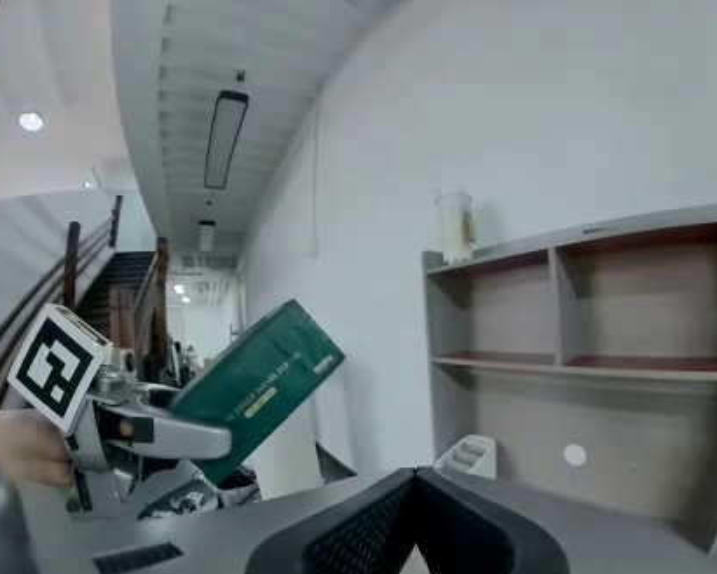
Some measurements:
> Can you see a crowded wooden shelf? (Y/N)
N.
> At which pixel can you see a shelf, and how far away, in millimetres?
(653, 365), 227 mm
